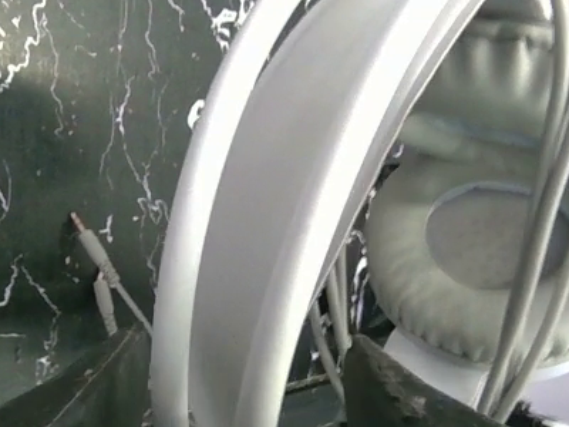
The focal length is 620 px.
the spot at (501, 362) depth (from camera) ... 196 millimeters
true distance the spot at (501, 362) to the spot at (147, 118) ... 263 millimeters
the spot at (165, 199) depth ... 396 millimeters
the spot at (147, 118) depth from viewpoint ... 381 millimeters
distance camera to the spot at (174, 6) ... 388 millimeters
the spot at (70, 422) z-depth ... 86 millimeters
